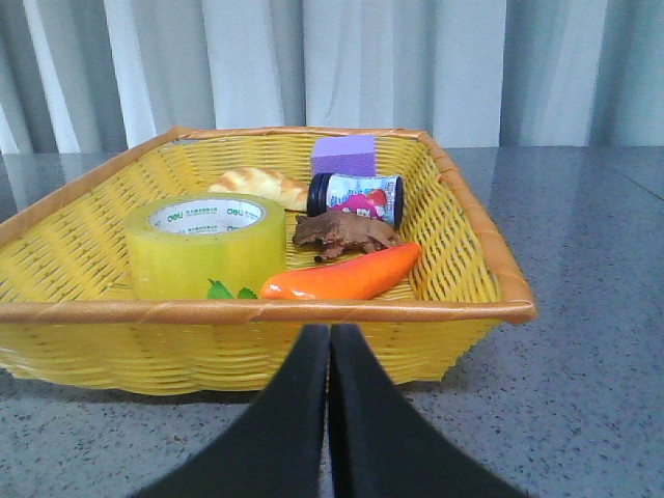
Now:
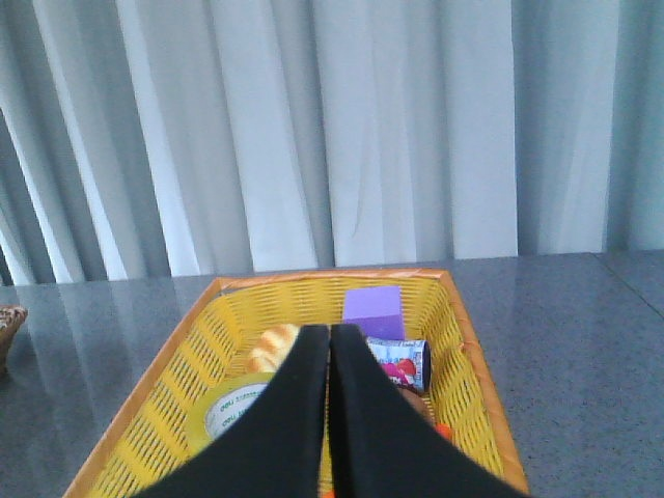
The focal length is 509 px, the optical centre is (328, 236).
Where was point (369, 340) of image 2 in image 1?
[339, 175]
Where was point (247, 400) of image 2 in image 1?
[200, 217]
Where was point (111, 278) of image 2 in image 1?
[62, 151]
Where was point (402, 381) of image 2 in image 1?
[371, 213]
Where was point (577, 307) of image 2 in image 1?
[558, 181]
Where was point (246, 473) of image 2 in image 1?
on the gripper
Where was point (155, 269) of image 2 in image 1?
[111, 144]
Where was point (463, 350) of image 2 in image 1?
[440, 180]
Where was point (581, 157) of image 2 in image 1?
[572, 33]
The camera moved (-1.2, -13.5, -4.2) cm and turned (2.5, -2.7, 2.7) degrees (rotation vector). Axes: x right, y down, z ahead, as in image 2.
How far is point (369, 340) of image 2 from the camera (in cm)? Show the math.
Match in image 1: (339, 175)
Lens distortion: small
Without the rotation = (339, 175) rotated by (-2.5, 2.7, -2.7) degrees = (361, 196)
Disparity in y = 196 − 340 = -144 px
Pixels from centre = 196 − 236 = -40 px
Depth = (focal length × move down − pixels from centre × move ahead) / disparity = (509 × (-13.5) − (-40) × (-4.2)) / (-144) = (-6871.5 − 168) / (-144) = -7039.5 / (-144) = 48.9 cm
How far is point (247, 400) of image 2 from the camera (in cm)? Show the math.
Match in image 1: (200, 217)
Lens distortion: small
Without the rotation = (200, 217) rotated by (-2.5, 2.7, -2.7) degrees = (225, 245)
Disparity in y = 245 − 400 = -155 px
Pixels from centre = 245 − 236 = 9 px
Depth = (focal length × move down − pixels from centre × move ahead) / disparity = (509 × (-13.5) − 9 × (-4.2)) / (-155) = (-6871.5 − (-37.8)) / (-155) = -6833.7 / (-155) = 44.1 cm
